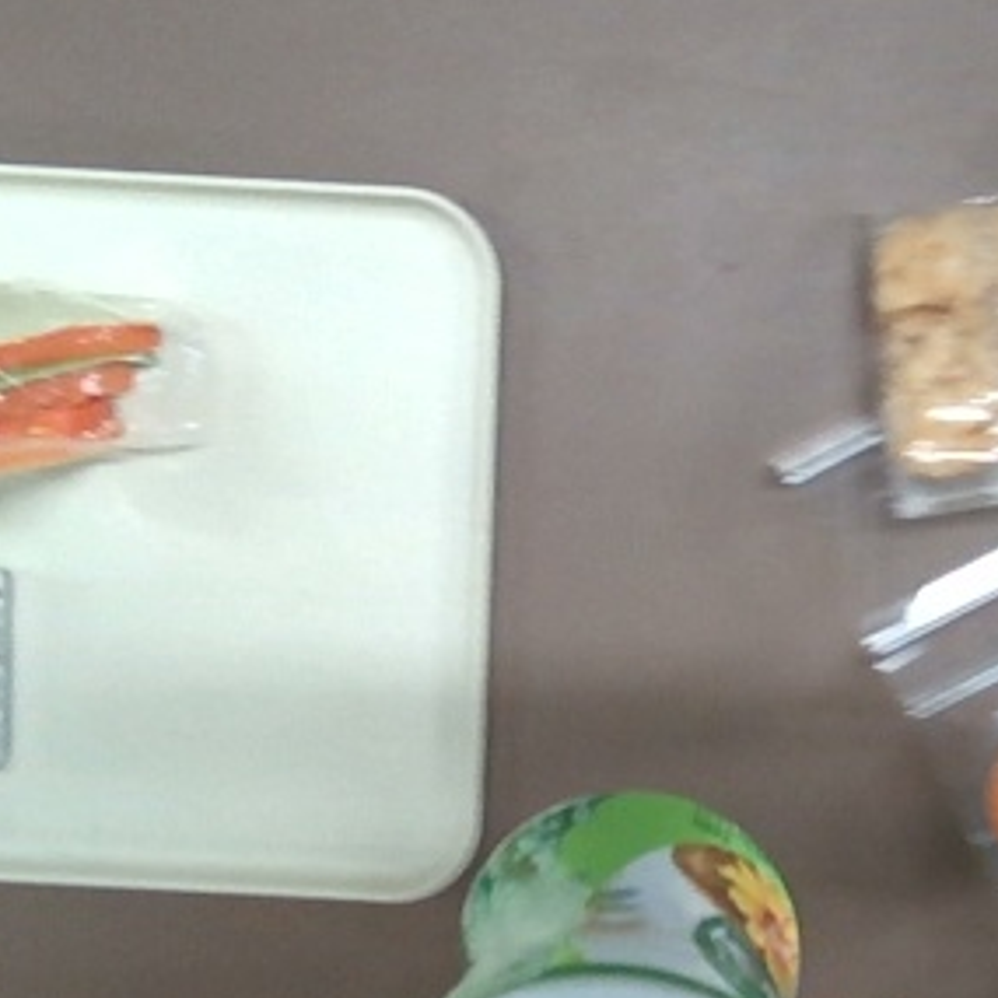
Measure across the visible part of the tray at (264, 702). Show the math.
True span: about 27.0 cm
Edge pixels: (3, 880), (37, 170)
Span in the image = sqrt((37 - 3)^2 + (880 - 170)^2) = 711 px
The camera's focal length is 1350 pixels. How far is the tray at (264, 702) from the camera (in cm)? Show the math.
Depth = focal length * true span / span in the image = 1350 * 27.0 / 711 = 51.3 cm
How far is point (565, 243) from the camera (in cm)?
49.7
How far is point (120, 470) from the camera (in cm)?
50.4
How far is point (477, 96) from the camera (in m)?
0.49
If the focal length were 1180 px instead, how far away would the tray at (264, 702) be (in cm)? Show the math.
Depth = focal length * true span / span in the image = 1180 * 27.0 / 711 = 44.8 cm
